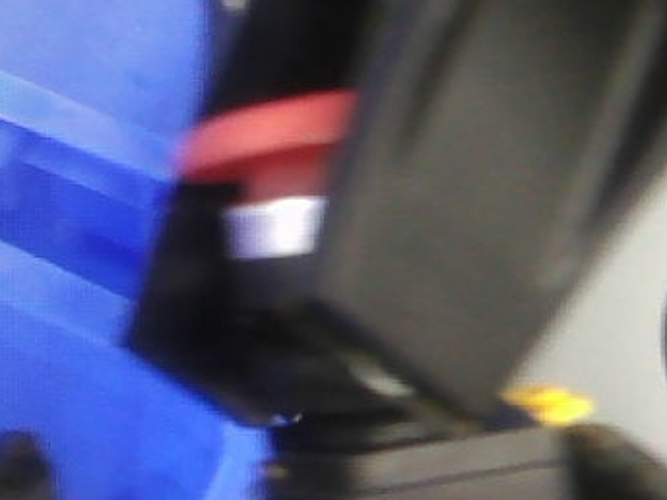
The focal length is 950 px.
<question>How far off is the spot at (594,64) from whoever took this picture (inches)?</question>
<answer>3.5 in</answer>
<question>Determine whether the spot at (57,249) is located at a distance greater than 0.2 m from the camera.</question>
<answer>Yep</answer>
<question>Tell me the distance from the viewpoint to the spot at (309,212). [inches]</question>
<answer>3.7 in</answer>
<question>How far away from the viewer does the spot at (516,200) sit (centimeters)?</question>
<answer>8.4 cm</answer>
